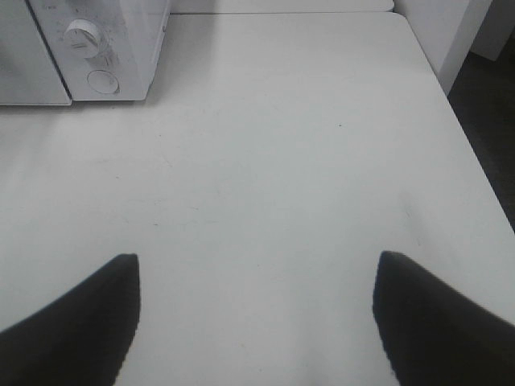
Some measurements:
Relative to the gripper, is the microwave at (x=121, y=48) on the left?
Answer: Yep
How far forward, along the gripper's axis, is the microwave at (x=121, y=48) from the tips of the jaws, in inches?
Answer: 15.0 inches ahead.
